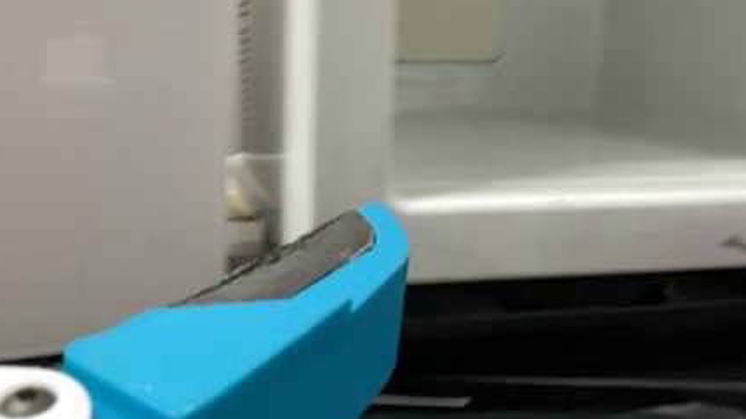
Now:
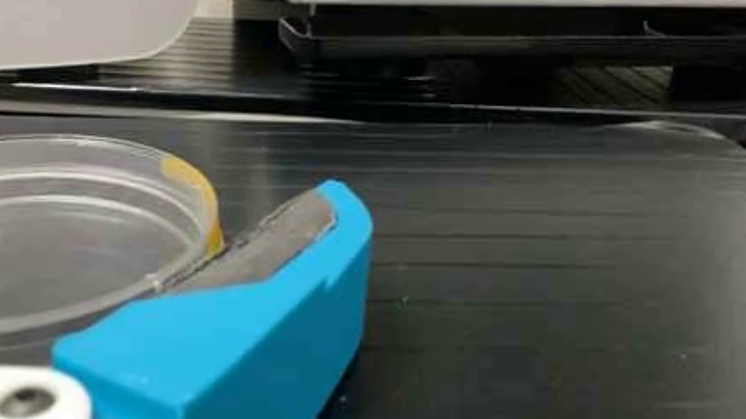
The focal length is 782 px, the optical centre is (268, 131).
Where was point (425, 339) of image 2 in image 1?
out of view
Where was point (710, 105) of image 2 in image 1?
[745, 369]
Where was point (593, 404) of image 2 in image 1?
out of view
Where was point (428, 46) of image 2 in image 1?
[450, 322]
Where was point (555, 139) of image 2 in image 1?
out of view
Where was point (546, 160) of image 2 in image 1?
out of view
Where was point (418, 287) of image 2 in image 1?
out of view
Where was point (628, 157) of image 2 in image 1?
out of view
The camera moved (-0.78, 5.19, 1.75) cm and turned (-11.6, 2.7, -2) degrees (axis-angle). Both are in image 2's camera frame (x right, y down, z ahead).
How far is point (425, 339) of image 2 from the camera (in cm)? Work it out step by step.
In image 1: out of view, so can't triangulate
Depth ≈ 17.6 cm
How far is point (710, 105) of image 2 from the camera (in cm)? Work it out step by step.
In image 1: (745, 369)
Lens distortion: small
With the camera's turn undone = (745, 369) rotated by (11.6, -2.7, 2) degrees = (673, 215)
Shift in y = 215 − 105 = 110 px
Pixels from centre = 215 − 131 = 84 px
Depth = (focal length × move down − pixels from centre × move ahead) ÷ shift = (782 × 5.19 − 84 × 1.75) ÷ 110 = (4058.58 − 147) ÷ 110 = 3911.58 ÷ 110 = 35.6 cm
